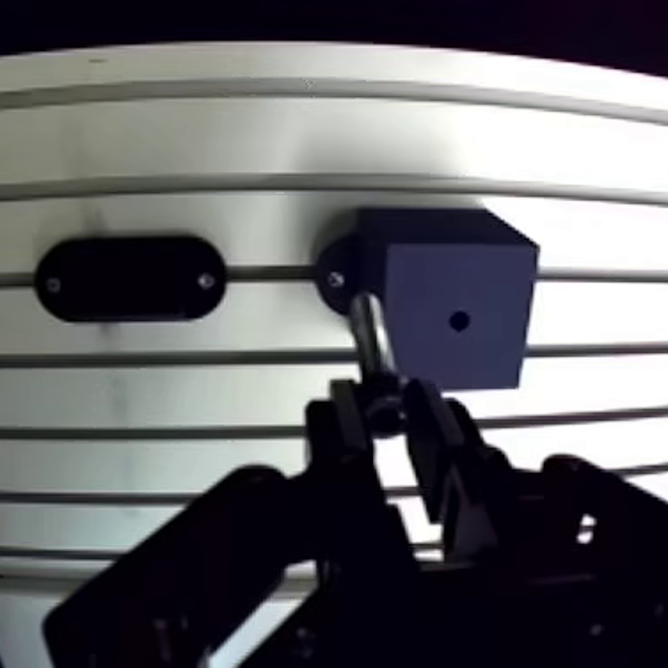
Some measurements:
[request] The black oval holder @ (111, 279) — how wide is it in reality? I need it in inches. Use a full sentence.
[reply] For the black oval holder @ (111, 279), the width is 1.7 inches.
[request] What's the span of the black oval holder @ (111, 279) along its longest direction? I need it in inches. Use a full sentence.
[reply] The longest measurement of the black oval holder @ (111, 279) is around 4.1 inches.
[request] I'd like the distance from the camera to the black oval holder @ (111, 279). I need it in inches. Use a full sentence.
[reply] The scene depth at the black oval holder @ (111, 279) is 13.7 inches.
